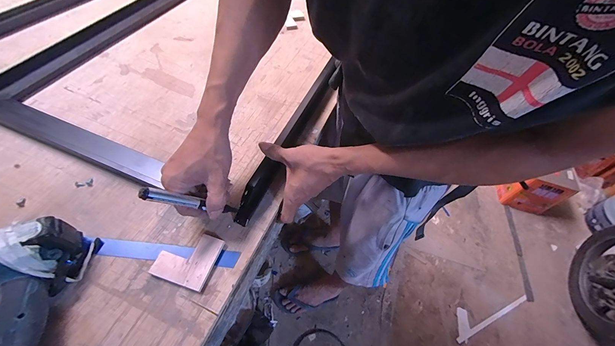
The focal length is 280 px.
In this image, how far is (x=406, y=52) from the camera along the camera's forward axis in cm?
25.9

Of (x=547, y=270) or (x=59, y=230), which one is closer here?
(x=59, y=230)

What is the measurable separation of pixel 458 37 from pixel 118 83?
0.60 meters

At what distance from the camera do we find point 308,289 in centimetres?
106.9

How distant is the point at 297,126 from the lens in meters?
0.55

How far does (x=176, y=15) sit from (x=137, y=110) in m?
0.34

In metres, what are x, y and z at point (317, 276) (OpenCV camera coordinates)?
(0.039, 0.408, 1.073)

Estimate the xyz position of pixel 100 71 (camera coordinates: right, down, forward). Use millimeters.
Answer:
(-420, -206, 569)

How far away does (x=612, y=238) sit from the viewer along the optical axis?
1.17 metres

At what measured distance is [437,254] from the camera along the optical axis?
1.29m

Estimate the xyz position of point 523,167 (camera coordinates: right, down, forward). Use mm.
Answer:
(223, -5, 280)

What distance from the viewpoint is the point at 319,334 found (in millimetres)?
1039

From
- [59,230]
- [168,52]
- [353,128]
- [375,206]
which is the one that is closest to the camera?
[59,230]

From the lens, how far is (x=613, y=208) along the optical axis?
4.526ft

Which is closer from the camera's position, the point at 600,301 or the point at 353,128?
the point at 353,128

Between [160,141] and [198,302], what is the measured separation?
0.29 meters

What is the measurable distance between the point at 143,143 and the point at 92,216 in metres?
0.14

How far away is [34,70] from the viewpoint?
52.1 centimetres

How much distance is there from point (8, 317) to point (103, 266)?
93mm

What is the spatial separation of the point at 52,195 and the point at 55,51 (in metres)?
0.33

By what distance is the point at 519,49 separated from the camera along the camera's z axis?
7.24 inches

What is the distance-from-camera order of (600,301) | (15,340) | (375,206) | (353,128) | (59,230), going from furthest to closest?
(600,301)
(375,206)
(353,128)
(59,230)
(15,340)

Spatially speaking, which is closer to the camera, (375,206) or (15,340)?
(15,340)
